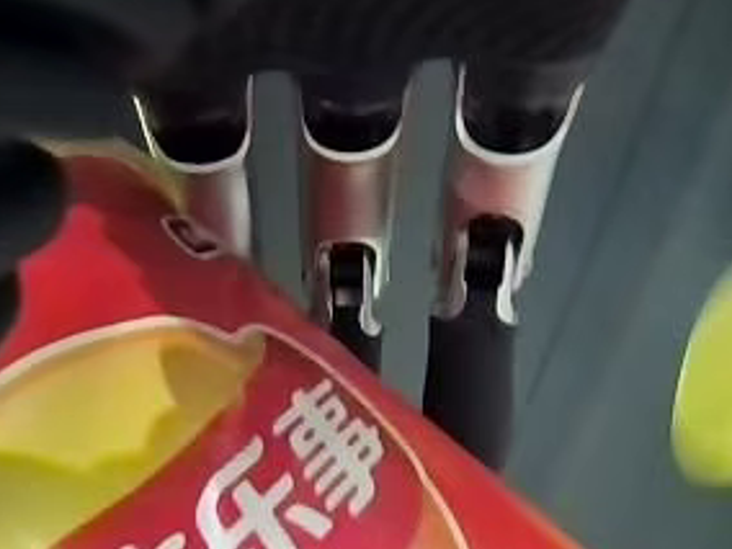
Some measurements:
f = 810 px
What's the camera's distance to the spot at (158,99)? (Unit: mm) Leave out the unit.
112
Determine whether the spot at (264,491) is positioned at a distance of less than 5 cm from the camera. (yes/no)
no
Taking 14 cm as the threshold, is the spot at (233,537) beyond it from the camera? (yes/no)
no
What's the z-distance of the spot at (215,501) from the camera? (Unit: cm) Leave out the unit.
8.8
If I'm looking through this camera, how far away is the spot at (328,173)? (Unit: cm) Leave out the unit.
13.1
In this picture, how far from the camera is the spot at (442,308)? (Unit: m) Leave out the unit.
0.143
